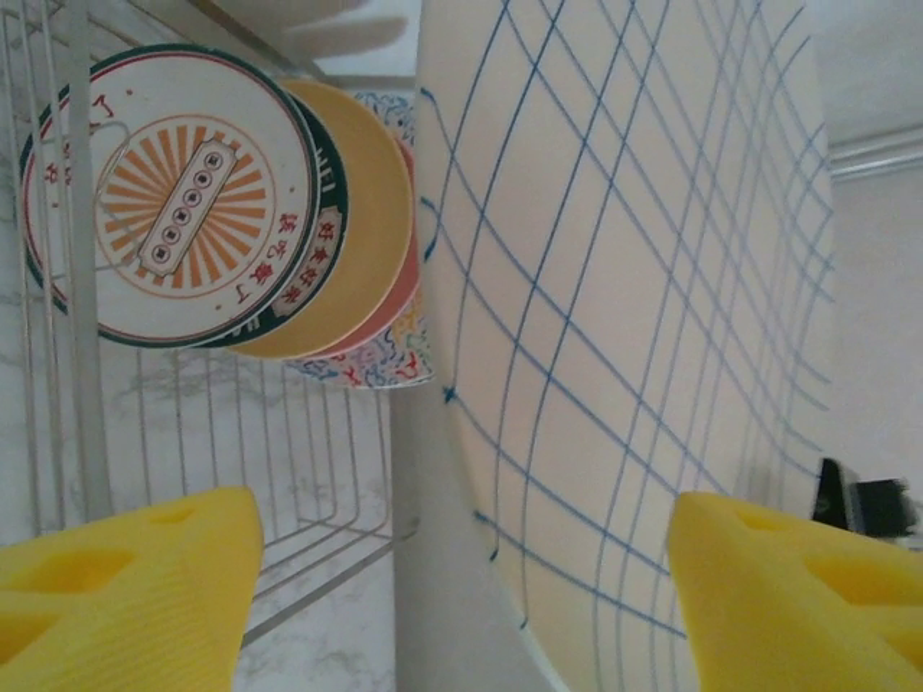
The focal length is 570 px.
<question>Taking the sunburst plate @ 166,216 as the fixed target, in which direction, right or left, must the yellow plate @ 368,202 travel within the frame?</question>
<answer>left</answer>
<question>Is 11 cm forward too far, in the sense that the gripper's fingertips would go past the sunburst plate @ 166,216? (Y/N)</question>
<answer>N</answer>
